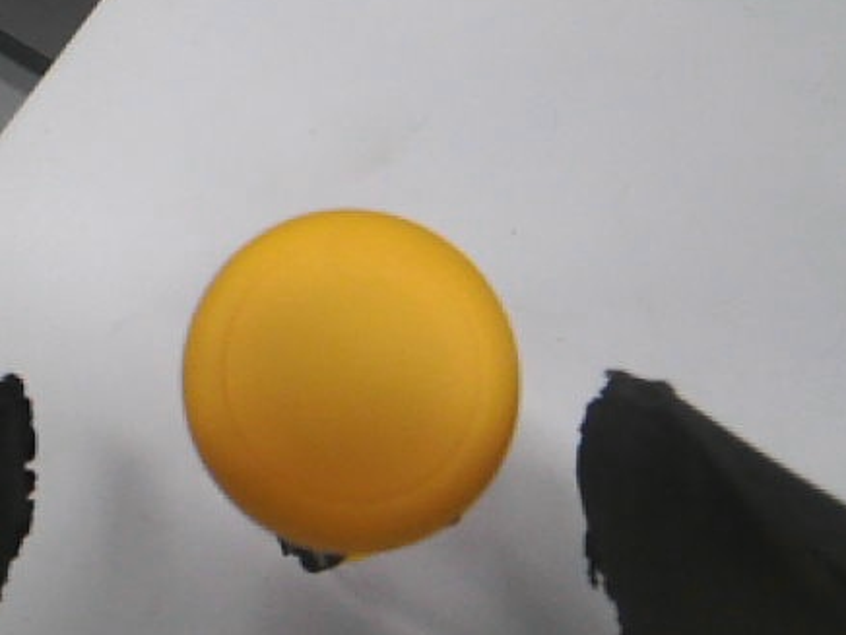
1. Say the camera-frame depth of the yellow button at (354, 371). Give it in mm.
Approx. 108 millimetres
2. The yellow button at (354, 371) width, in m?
Approx. 0.039 metres
